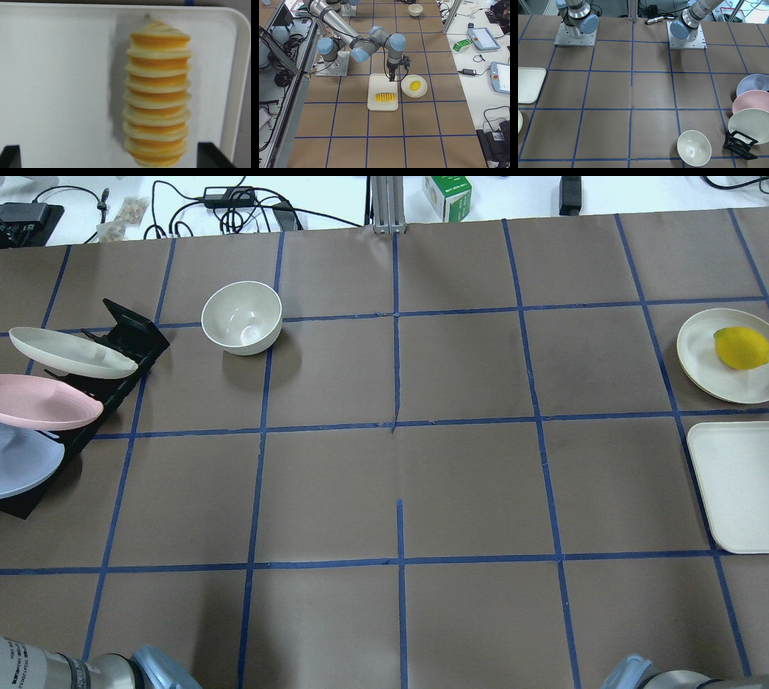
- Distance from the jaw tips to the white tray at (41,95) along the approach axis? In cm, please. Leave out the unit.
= 15.9
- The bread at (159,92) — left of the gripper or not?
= No
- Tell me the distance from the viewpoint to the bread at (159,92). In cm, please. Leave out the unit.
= 27.0
